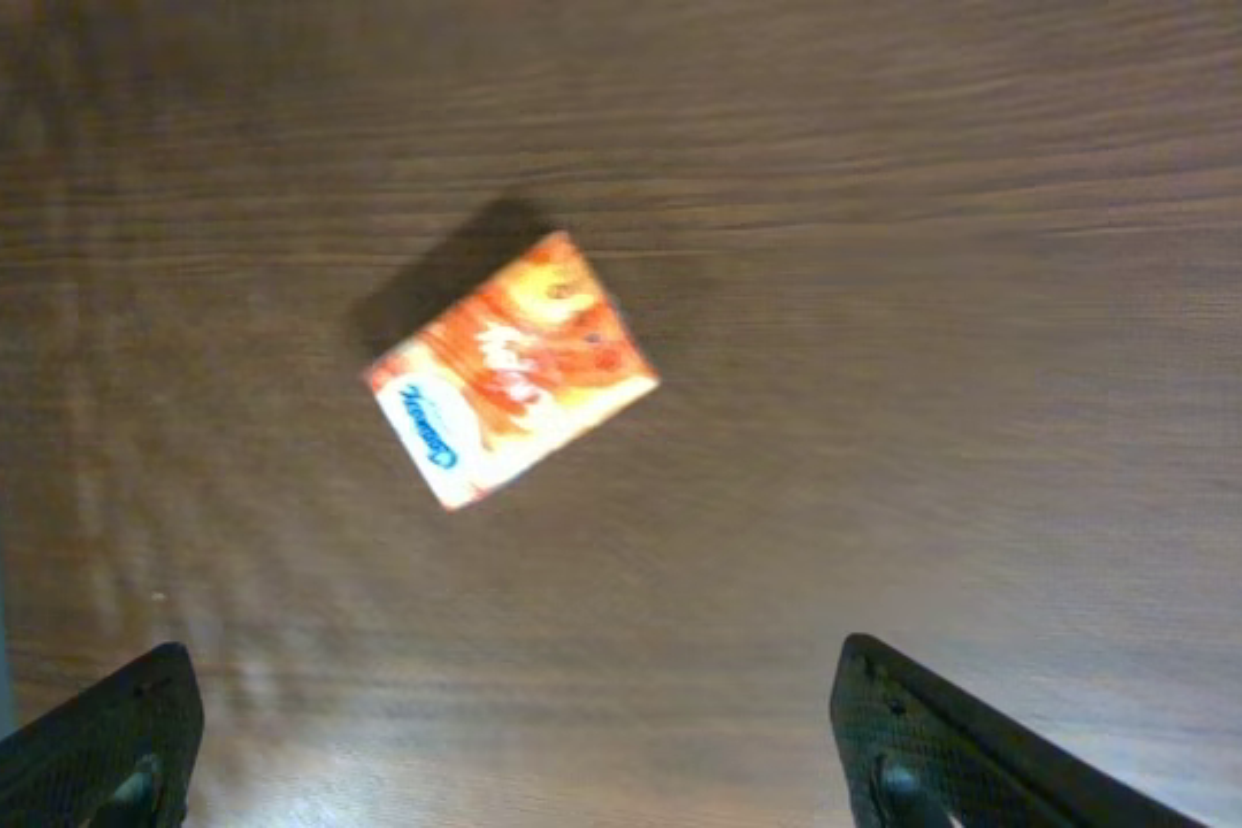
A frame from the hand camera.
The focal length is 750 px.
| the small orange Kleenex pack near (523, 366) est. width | 0.052 m |
